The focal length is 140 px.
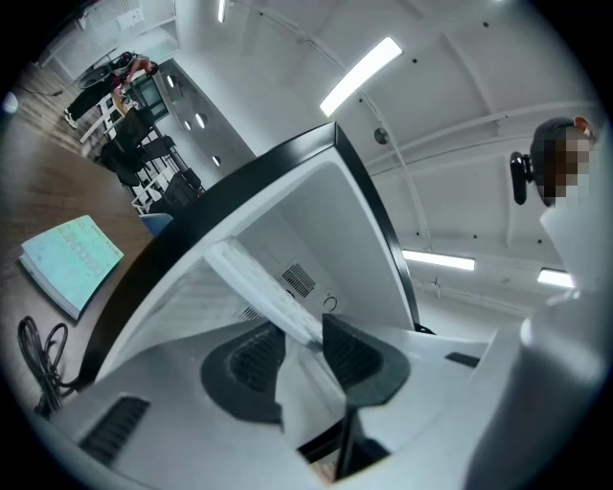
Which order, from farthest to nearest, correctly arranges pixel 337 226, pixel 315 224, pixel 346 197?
1. pixel 315 224
2. pixel 337 226
3. pixel 346 197

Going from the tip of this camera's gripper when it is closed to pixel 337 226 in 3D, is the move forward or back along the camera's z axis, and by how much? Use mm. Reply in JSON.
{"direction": "forward", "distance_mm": 74}

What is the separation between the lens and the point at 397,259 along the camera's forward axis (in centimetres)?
16.2

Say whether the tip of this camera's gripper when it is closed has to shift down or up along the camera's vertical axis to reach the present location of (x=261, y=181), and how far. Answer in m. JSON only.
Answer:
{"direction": "up", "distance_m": 0.095}

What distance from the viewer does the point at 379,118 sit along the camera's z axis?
121.0 centimetres

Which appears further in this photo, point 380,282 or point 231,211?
point 380,282

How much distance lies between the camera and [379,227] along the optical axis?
0.143 meters

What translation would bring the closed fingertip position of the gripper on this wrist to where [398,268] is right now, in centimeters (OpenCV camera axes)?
(11.2, -2.2, 5.7)

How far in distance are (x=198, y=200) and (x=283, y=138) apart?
10.072ft

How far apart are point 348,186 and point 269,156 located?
0.074m

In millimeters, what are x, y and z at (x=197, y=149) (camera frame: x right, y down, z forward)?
(-3871, -3389, 3917)

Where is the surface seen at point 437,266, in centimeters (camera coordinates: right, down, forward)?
(244.8, 42.0, 214.5)

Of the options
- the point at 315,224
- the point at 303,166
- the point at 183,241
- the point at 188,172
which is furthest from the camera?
the point at 188,172

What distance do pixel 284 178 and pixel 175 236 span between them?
81mm

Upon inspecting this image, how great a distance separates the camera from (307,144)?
0.101 m

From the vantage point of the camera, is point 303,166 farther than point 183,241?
Yes

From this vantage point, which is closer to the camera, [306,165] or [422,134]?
[306,165]

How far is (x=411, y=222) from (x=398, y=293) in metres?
2.925

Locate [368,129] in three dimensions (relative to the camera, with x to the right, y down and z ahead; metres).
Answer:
(0.989, -1.826, 1.844)

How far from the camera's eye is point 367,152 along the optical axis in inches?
85.10

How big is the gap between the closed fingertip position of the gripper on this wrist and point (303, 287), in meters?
0.244

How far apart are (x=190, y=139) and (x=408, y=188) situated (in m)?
6.732

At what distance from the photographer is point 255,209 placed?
0.091m

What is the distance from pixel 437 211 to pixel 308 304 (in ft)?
8.801

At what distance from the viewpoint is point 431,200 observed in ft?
5.981

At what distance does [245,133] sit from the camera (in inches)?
83.76

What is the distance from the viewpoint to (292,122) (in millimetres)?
2384
